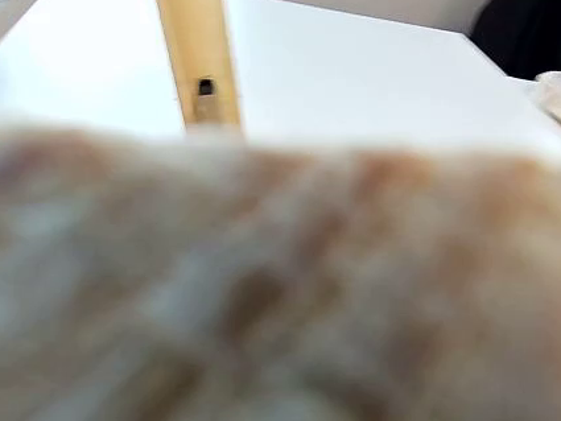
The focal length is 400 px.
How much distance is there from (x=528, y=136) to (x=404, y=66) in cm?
22.9

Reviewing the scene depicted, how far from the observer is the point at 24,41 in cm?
50.1

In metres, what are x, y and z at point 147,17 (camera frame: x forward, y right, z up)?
(0.628, -0.198, 0.286)

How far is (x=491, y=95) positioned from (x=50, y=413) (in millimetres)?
745

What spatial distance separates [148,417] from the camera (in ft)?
0.250

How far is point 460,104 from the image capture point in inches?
24.08

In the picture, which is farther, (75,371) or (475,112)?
(475,112)

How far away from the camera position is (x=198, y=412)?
0.255ft

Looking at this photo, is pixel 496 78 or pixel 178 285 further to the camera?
pixel 496 78

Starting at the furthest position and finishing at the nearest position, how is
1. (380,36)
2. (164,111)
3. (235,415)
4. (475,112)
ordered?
(380,36) > (475,112) > (164,111) > (235,415)

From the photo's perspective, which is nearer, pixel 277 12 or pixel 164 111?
pixel 164 111

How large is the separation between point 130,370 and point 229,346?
0.84 inches

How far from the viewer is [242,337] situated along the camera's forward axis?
0.094m

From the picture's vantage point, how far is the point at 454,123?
1.842 feet

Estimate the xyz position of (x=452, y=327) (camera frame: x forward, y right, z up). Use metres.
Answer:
(0.102, 0.045, -0.031)

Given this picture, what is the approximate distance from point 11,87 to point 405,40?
2.186 feet

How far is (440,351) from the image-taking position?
9.7 cm

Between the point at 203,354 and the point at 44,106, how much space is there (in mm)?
408

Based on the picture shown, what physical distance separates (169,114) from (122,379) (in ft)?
1.298

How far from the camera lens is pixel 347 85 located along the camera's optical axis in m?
0.587

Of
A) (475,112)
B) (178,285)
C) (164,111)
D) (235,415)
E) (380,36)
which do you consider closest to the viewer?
(235,415)

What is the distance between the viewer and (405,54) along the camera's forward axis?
73.4 cm

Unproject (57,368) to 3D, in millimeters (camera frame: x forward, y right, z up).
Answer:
(82, -45, -32)
